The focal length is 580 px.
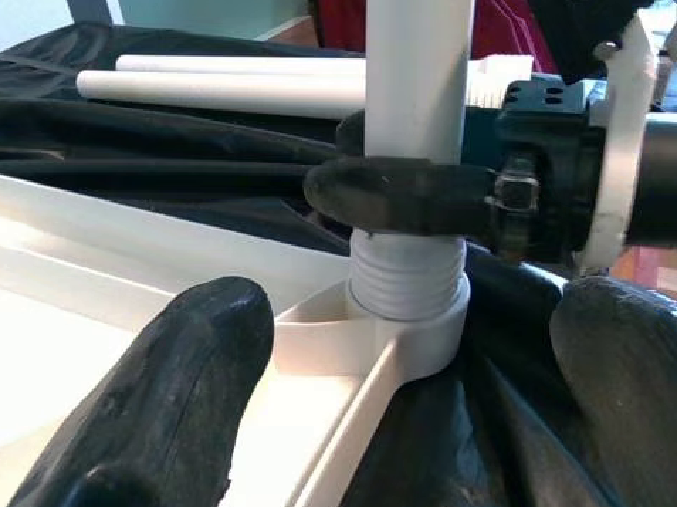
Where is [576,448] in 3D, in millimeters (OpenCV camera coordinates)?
(89, 73, 209)

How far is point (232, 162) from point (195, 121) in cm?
5.9

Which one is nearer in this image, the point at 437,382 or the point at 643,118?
the point at 643,118

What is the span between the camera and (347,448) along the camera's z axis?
19.3 centimetres

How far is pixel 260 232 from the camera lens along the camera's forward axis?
324mm

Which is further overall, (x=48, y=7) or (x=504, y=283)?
(x=48, y=7)

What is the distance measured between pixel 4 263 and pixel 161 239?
0.254 feet

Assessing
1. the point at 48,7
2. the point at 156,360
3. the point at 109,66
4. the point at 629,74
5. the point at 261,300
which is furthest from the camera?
the point at 48,7

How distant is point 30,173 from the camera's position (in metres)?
0.384

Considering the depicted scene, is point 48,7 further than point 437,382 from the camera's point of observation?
Yes

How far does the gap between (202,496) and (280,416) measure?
158 millimetres

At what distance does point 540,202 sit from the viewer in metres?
0.176

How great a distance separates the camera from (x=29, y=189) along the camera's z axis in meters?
0.312

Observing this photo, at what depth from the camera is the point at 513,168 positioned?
0.173m

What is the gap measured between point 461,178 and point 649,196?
5.8 centimetres

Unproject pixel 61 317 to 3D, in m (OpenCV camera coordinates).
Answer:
(-0.131, 0.030, 0.277)

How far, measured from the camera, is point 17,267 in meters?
0.283

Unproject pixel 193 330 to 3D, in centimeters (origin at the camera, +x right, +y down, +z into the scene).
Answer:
(-1.9, 1.0, 7.5)

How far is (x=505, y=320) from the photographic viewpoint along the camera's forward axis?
0.251 m

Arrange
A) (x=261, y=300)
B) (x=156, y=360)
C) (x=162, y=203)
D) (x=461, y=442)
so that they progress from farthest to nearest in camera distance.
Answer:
(x=162, y=203)
(x=461, y=442)
(x=261, y=300)
(x=156, y=360)

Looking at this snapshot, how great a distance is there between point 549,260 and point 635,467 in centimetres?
11.9

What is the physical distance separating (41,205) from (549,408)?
27.2 centimetres

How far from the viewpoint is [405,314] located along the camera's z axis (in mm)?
220
